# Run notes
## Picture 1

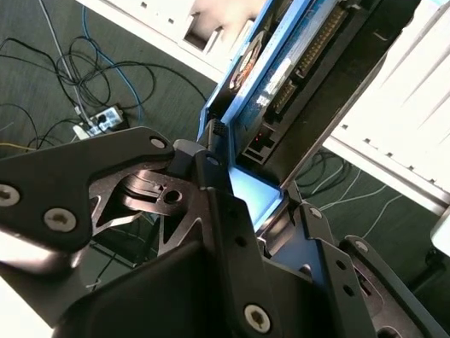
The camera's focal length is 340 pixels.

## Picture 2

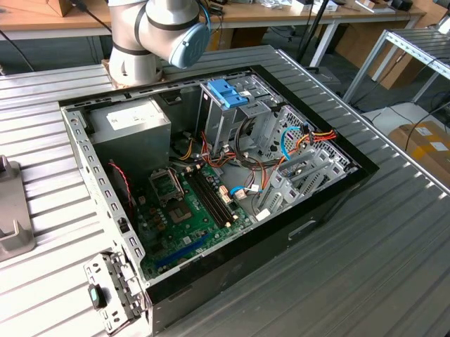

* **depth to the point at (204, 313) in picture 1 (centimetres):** 7.0
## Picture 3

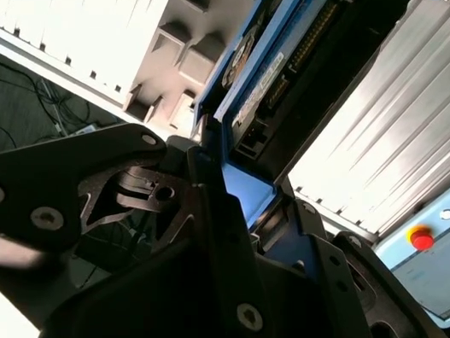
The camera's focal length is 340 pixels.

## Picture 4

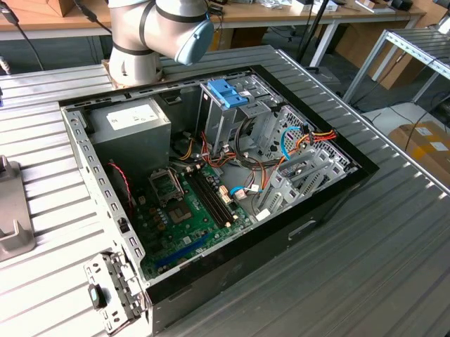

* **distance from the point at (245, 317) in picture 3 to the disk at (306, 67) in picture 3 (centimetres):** 8.8
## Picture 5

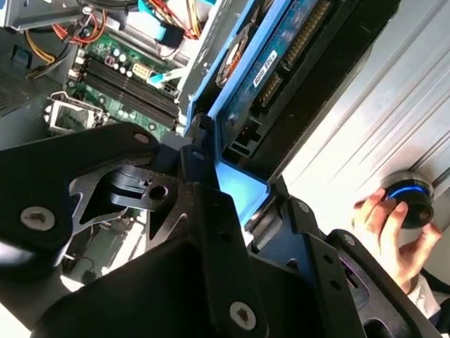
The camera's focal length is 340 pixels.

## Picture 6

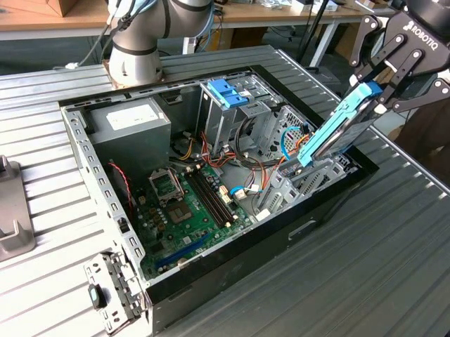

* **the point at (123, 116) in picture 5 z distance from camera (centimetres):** 44.9
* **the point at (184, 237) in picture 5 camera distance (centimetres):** 8.5
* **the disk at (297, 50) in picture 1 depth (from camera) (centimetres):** 12.7
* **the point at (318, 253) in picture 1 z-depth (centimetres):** 10.4
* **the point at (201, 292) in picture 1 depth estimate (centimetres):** 7.3
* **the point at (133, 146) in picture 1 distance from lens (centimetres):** 10.1
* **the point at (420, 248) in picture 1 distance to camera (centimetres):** 149.5
